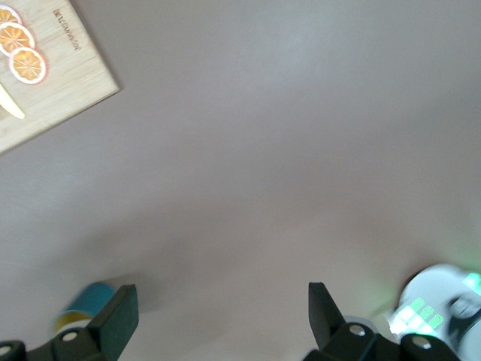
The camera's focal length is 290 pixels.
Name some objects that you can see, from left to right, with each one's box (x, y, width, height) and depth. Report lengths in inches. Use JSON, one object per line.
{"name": "wooden cutting board", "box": [0, 0, 119, 153], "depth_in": 19.9}
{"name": "blue and yellow cylinder", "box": [53, 282, 62, 53], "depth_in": 20.2}

